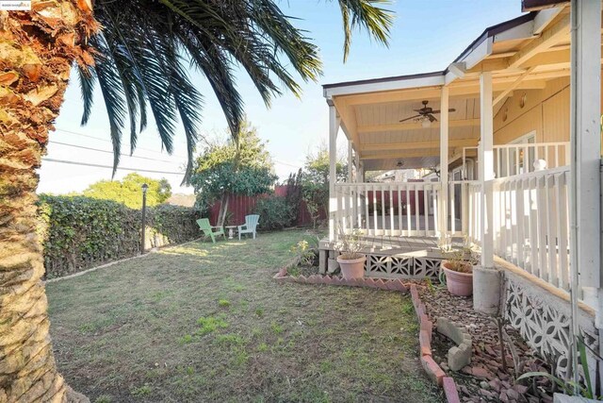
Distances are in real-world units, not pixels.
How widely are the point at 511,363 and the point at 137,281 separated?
191 inches

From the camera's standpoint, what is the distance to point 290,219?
38.0 ft

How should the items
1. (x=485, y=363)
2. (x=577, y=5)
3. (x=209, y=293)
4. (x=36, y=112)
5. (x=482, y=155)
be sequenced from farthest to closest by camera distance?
(x=209, y=293) → (x=482, y=155) → (x=485, y=363) → (x=577, y=5) → (x=36, y=112)

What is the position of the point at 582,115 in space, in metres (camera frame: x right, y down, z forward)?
(1.65, -0.50, 1.63)

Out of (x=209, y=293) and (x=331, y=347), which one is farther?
(x=209, y=293)

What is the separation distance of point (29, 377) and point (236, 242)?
765cm

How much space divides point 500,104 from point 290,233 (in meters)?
7.04

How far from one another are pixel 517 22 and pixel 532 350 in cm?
281

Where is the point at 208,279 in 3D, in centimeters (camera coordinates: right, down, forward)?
(-147, 124, 441)

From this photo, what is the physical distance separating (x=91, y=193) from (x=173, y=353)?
16.0 m

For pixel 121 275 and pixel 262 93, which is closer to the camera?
pixel 262 93

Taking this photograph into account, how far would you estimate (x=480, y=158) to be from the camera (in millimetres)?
3219

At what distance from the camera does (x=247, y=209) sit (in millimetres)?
11547

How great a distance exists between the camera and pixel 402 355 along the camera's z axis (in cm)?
215

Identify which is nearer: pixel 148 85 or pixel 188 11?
pixel 188 11

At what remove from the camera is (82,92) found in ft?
12.7

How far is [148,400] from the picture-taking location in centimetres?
177

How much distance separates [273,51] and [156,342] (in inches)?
117

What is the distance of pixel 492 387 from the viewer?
1758 millimetres

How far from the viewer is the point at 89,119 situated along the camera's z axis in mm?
4047

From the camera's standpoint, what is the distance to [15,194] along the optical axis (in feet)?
3.78

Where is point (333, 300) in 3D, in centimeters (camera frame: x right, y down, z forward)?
(38, 119, 334)

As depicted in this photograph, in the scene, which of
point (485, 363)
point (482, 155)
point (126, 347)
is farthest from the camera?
point (482, 155)
